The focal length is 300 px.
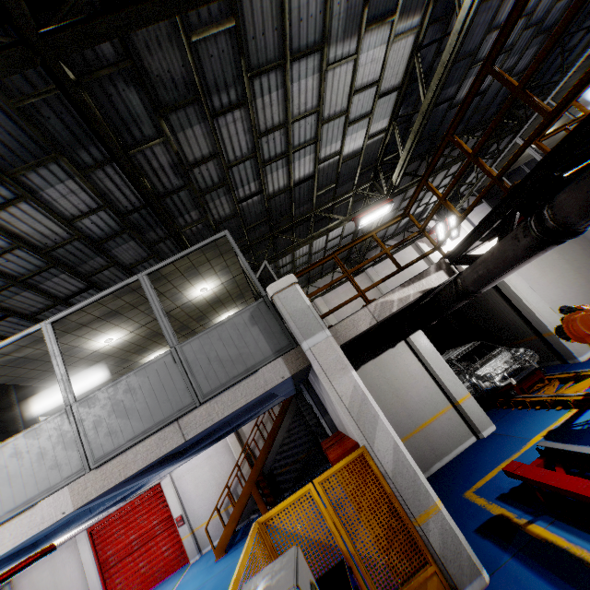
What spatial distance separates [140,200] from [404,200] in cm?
1311

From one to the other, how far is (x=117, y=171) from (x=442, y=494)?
10050 mm

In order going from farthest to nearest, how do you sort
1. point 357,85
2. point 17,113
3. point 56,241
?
point 357,85 → point 56,241 → point 17,113

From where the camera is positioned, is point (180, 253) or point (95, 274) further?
point (95, 274)

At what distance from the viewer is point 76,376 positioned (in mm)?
8164

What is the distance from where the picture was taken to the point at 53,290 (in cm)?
795

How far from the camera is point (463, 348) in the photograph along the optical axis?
429 inches

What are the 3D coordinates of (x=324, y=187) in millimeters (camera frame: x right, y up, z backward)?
(1058, 3914, -10750)

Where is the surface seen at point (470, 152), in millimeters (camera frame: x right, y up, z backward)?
(2646, 2146, -4445)

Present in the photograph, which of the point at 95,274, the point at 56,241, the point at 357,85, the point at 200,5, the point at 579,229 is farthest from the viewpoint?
the point at 95,274

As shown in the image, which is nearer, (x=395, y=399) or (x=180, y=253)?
(x=180, y=253)

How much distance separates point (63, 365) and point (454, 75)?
13.1 m

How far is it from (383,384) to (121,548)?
51.1 feet

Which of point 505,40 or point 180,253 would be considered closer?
point 505,40

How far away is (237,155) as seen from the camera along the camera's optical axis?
748cm

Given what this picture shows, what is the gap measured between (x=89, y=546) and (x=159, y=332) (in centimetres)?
1351

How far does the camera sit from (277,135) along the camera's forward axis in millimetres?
7664

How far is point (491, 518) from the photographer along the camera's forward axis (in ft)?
16.8

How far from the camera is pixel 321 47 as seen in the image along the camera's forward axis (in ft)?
20.4

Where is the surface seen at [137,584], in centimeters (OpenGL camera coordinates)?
(-730, -1347, -1370)

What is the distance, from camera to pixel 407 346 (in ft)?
29.8

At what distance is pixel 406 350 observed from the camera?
29.6 feet

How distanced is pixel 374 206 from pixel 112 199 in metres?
8.81
